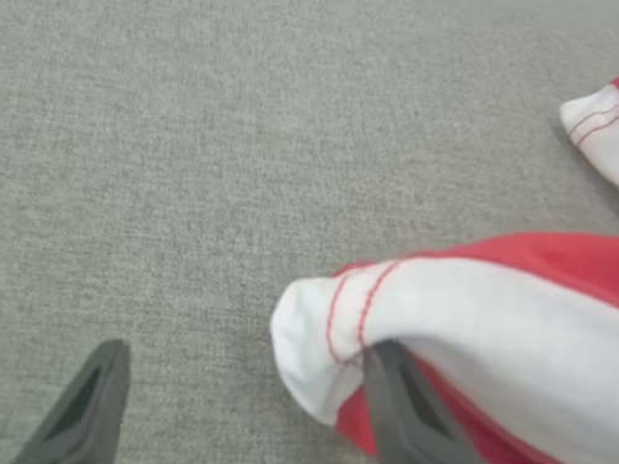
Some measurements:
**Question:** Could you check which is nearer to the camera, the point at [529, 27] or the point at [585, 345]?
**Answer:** the point at [585, 345]

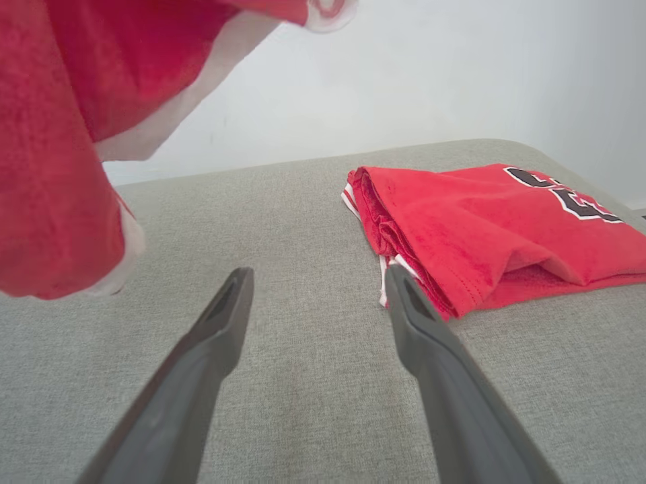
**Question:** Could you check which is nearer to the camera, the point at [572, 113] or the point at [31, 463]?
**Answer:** the point at [31, 463]

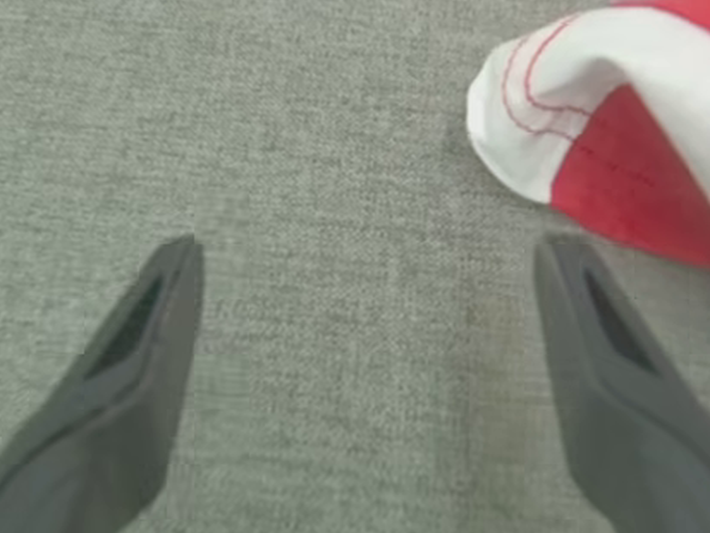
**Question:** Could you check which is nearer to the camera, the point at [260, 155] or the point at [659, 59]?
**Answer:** the point at [659, 59]

